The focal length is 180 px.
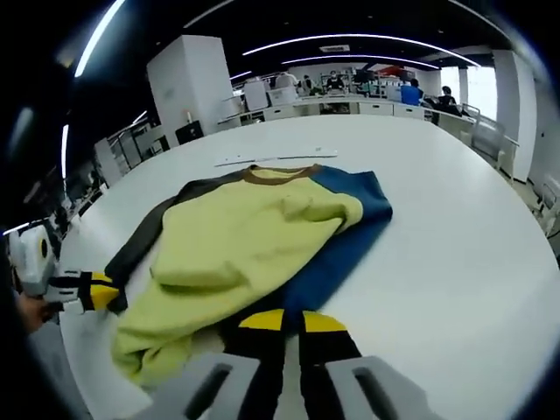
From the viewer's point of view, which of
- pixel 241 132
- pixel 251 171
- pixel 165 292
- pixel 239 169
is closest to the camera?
pixel 165 292

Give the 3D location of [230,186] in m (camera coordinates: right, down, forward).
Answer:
(-0.095, -0.063, 0.288)

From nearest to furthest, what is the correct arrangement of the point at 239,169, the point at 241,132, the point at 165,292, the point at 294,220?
the point at 165,292 → the point at 294,220 → the point at 239,169 → the point at 241,132

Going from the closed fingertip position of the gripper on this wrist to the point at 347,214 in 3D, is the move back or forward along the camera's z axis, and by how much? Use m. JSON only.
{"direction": "forward", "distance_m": 0.034}

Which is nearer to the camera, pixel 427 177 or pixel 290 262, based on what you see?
pixel 290 262

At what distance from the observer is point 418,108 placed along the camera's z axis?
1.40m

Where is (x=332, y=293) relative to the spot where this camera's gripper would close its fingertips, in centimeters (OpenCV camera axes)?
(2.2, -0.3, 0.4)

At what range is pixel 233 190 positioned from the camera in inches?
10.84

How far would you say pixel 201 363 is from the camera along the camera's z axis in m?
0.05

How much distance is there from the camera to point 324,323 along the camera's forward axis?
0.09 m

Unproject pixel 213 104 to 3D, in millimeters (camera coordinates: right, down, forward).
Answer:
(-1164, -1880, 2264)

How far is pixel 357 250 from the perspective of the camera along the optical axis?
15.0 centimetres

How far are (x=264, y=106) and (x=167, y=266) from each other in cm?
242.0

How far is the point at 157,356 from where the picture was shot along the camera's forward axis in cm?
8.7

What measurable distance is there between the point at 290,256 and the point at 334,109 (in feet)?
16.10

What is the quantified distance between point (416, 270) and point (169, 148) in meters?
3.66

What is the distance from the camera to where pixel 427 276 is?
0.392 feet

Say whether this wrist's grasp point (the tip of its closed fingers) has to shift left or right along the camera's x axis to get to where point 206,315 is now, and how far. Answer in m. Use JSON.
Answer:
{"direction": "left", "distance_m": 0.064}

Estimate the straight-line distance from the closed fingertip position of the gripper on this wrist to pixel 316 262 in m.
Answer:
0.03

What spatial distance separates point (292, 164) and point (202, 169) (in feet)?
0.87

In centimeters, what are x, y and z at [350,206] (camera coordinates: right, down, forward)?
(5.7, -1.7, 16.4)

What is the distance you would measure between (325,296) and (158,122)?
3646 mm

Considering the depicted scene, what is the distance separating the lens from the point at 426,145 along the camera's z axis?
0.34 metres

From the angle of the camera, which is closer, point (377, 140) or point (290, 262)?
point (290, 262)

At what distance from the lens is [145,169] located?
0.85 m

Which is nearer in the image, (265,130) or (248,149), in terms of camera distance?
(248,149)

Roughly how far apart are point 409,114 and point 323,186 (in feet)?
7.19
